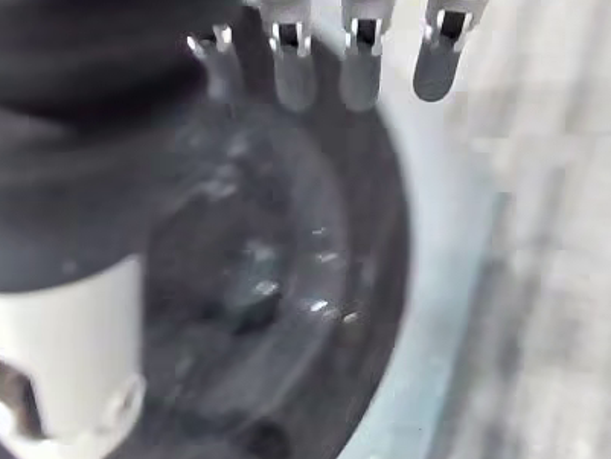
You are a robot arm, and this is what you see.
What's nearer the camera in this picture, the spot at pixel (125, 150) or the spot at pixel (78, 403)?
the spot at pixel (125, 150)
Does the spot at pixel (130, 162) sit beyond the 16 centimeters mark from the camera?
nope
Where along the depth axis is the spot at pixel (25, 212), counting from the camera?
6.4 centimeters
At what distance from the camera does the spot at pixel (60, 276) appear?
7.3 centimeters
